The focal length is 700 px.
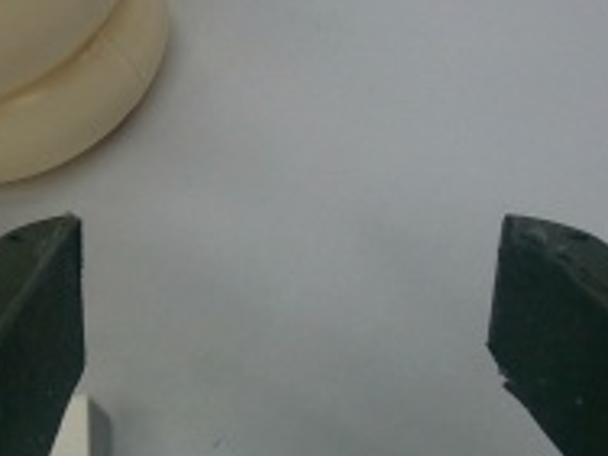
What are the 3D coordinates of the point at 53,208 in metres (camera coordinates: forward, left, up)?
(0.193, 0.071, 0.006)

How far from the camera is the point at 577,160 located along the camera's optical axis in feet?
0.608

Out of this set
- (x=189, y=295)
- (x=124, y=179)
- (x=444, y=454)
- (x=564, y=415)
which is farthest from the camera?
(x=124, y=179)

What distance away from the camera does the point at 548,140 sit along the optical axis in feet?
0.620

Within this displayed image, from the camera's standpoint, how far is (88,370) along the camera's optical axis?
16.7cm

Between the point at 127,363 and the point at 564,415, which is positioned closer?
the point at 564,415

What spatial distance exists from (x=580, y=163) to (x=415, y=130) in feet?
0.136

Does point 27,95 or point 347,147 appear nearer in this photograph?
point 27,95

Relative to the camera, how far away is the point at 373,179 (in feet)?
0.617

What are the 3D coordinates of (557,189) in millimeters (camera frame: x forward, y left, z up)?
(181, -62, 10)

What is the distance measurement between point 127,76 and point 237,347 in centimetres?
8.1

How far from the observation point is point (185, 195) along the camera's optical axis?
19.1cm

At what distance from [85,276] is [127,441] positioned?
46 mm

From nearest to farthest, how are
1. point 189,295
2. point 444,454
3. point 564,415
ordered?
point 564,415
point 444,454
point 189,295

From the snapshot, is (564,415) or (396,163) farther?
(396,163)

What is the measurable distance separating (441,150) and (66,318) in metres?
0.125

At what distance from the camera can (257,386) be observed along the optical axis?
16.2cm

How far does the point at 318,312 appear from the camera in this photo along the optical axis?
0.558 ft

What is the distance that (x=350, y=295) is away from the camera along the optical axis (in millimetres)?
172

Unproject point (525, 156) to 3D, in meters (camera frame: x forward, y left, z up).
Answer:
(0.187, -0.056, 0.018)

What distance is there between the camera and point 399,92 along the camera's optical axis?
202 millimetres

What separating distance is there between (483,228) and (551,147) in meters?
0.030

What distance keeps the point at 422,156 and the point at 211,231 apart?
2.32 inches
